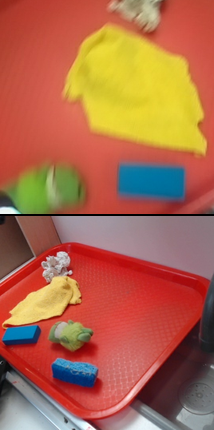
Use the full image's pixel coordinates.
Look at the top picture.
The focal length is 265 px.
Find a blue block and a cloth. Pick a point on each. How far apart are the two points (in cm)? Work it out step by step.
Blue block: pixel (152, 180), depth: about 26.4 cm
Cloth: pixel (135, 91), depth: about 28.1 cm
Difference in the image plane: about 9.2 cm
Depth difference = 28.1 - 26.4 = 1.7 cm
Total distance = sqrt(difference in the image plane^2 + depth difference^2) = sqrt(9.2^2 + 1.7^2) = 9.4 cm
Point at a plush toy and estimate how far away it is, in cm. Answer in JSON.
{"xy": [46, 190], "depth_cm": 25.6}
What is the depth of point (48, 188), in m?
0.256
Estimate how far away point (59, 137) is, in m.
0.287
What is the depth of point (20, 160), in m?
0.286
